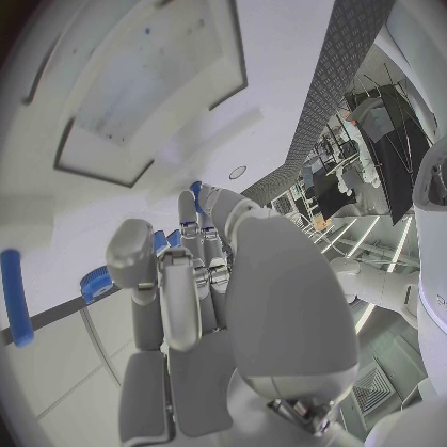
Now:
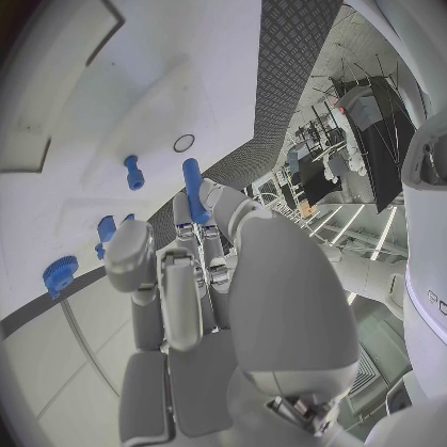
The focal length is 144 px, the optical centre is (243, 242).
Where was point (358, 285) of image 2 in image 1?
[375, 296]
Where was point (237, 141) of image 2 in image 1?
[272, 167]
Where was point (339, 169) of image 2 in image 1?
[353, 181]
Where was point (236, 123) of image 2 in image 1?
[275, 153]
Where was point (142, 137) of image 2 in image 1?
[209, 165]
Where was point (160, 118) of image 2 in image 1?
[226, 152]
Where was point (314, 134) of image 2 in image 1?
[327, 148]
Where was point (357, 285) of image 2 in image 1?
[374, 296]
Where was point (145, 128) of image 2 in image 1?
[213, 159]
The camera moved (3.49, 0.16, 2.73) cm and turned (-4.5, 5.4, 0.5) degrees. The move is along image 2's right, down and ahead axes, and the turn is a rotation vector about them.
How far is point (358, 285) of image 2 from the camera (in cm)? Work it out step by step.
Same point in image 1: (375, 296)
Lens distortion: too large to triangulate
Depth by eye ≈ 33.2 cm
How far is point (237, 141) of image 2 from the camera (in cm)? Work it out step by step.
Same point in image 1: (272, 167)
Lens distortion: too large to triangulate
Depth by eye ≈ 19.4 cm
